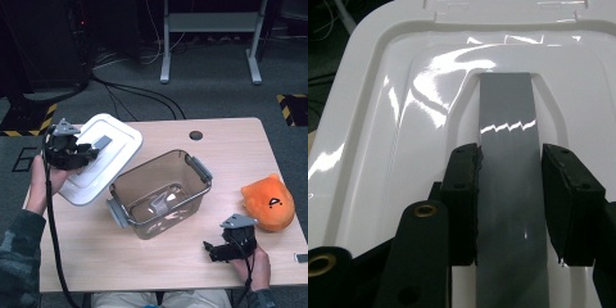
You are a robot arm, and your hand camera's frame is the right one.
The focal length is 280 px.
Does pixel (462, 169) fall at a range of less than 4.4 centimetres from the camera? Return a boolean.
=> False
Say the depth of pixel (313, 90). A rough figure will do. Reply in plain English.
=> The depth is 150 centimetres.
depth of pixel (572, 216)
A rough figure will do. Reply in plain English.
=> It's roughly 7 centimetres from the lens.
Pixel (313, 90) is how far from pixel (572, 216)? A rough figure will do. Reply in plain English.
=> Around 167 centimetres.
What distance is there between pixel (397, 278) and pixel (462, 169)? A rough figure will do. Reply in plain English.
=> It's about 4 centimetres.
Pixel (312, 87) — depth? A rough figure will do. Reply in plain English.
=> Depth: 151 centimetres.
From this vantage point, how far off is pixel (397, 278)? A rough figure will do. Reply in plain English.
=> That's 5 centimetres.
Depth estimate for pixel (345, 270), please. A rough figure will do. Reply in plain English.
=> That's 6 centimetres.
